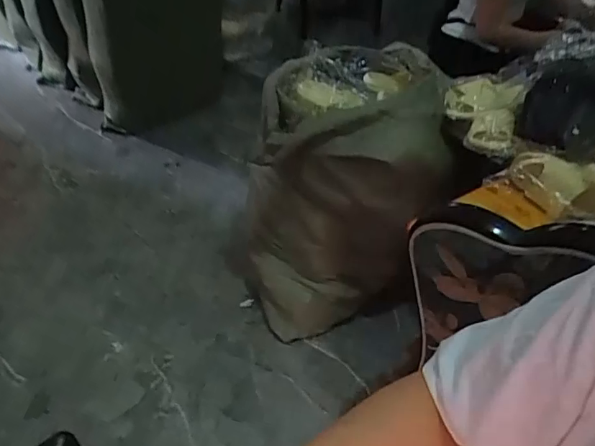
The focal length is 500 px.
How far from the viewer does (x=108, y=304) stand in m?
1.671

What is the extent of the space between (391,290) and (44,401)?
1.012 meters

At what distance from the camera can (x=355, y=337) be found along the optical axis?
5.090 feet

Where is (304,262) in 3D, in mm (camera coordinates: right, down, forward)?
(22, 119, 1492)

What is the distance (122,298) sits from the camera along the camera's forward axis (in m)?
1.680

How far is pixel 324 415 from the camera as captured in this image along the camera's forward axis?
54.73 inches

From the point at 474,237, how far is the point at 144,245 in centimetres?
150.8

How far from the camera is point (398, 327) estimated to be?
1.579 metres

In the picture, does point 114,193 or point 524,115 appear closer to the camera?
point 524,115

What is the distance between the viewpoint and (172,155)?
213.7 centimetres

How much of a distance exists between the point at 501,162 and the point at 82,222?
1513 millimetres

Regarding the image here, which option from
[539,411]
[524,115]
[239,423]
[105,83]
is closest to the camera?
[539,411]

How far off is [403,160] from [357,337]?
59.8 cm

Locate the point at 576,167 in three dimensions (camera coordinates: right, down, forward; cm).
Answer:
(55.3, -11.0, 99.0)

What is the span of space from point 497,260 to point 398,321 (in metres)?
1.042

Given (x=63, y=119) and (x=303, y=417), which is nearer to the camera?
(x=303, y=417)

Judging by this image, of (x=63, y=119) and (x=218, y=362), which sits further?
(x=63, y=119)

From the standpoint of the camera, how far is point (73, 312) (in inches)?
64.18

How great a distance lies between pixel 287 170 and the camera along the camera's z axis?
1362 mm

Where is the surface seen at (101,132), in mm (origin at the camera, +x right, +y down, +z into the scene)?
(-948, -439, 2414)

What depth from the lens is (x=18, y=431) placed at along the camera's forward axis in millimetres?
1302

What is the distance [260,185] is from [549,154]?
794 millimetres

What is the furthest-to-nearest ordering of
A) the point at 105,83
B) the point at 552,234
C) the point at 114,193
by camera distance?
the point at 105,83 > the point at 114,193 > the point at 552,234
